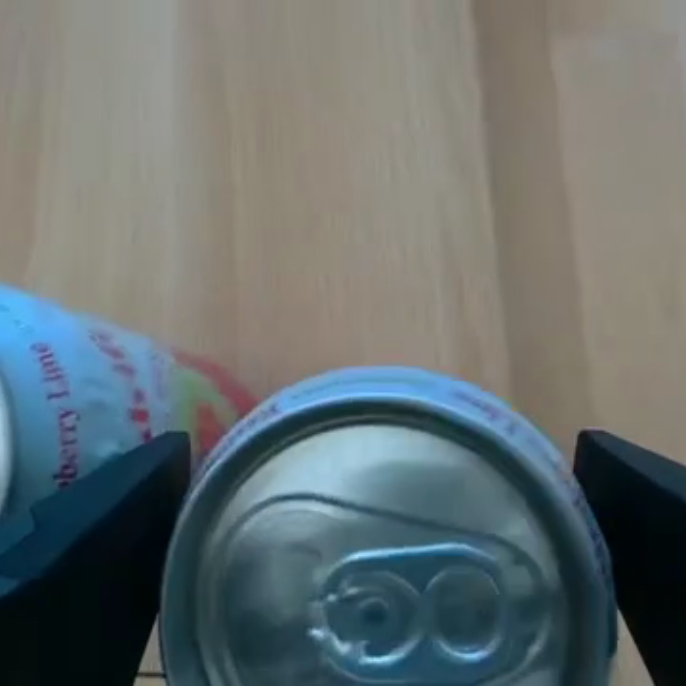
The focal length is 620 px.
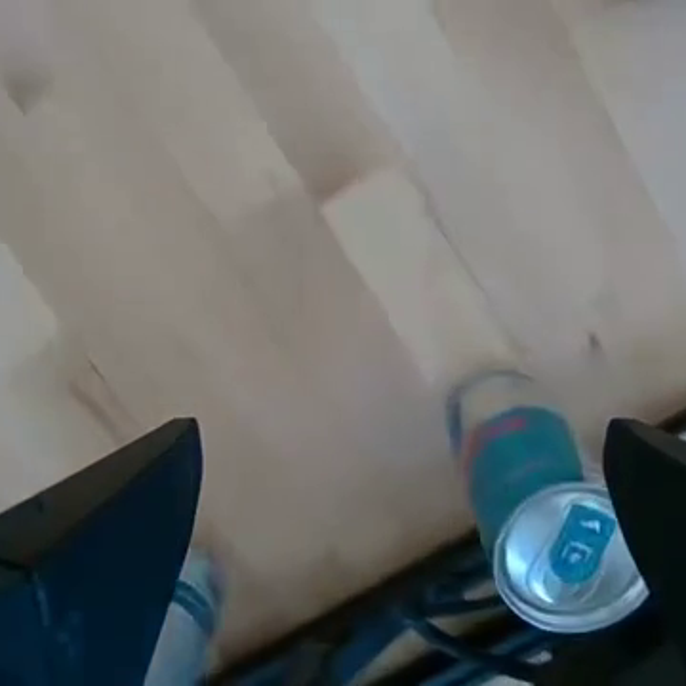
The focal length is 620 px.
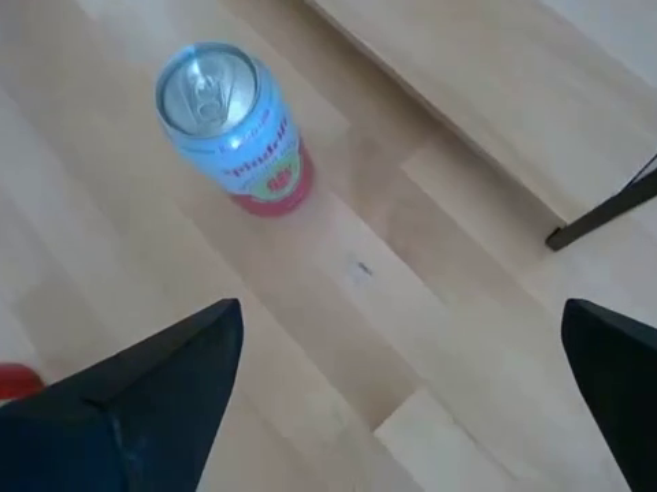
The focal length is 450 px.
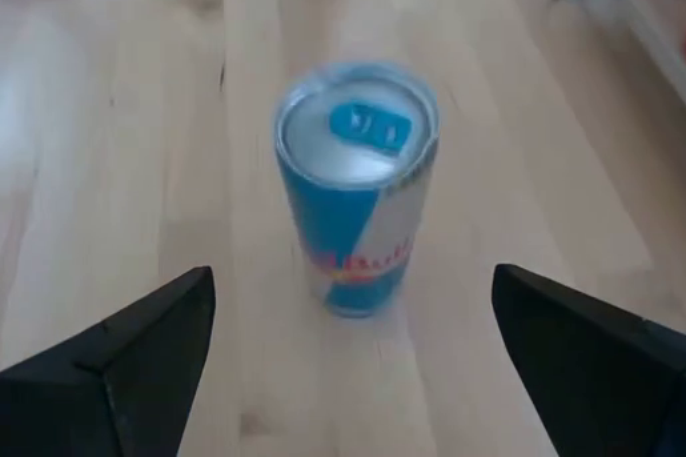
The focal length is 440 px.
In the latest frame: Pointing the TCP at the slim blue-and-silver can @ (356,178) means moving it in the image up.
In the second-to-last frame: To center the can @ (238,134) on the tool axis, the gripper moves 7.6 cm left and 3.0 cm up.
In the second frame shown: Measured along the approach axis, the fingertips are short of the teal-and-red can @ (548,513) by 6.6 cm.
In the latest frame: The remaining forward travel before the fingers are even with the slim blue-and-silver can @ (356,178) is 3.4 cm.
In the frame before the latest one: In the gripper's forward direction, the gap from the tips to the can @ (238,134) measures 13.1 cm.
